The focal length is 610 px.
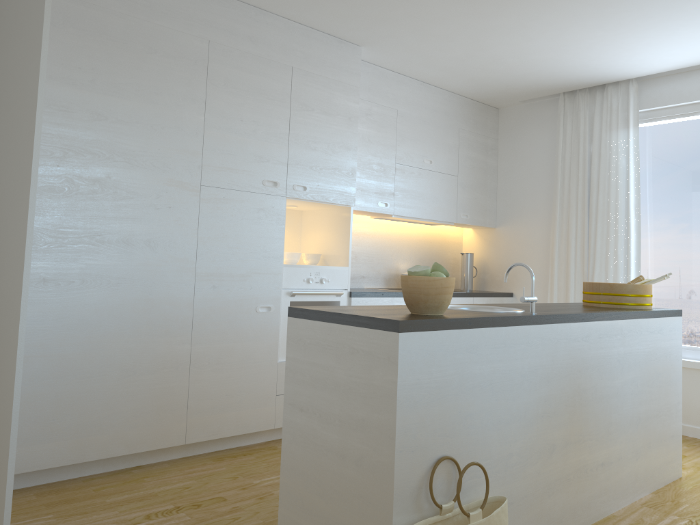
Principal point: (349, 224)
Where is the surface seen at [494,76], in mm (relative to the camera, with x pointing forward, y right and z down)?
(4895, 1170, -1193)

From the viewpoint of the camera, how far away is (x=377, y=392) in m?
1.98

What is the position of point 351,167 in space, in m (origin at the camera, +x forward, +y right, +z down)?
(4.25, 0.01, -0.40)

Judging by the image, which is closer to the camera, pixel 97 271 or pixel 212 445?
pixel 97 271

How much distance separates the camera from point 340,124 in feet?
13.7

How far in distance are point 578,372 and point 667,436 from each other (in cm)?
110

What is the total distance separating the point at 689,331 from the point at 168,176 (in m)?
3.87

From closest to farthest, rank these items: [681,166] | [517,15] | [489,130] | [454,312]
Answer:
[454,312]
[517,15]
[681,166]
[489,130]

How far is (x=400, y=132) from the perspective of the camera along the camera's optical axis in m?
4.89

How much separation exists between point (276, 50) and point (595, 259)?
299 cm

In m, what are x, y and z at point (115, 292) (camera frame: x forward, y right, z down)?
(3.12, -1.21, 0.35)

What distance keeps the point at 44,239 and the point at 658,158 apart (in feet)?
14.4

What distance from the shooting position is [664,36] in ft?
13.0

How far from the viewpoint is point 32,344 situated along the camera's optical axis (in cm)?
285

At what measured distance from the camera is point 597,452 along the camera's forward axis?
110 inches

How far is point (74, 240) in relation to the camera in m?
2.99

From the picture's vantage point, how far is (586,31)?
12.8 ft

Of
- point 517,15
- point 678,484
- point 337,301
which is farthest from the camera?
point 337,301

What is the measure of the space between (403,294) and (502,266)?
361 cm

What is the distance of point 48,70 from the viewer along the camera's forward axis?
2.94 meters

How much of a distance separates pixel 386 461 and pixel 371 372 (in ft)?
0.92

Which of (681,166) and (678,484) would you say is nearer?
(678,484)

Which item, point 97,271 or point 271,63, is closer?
point 97,271
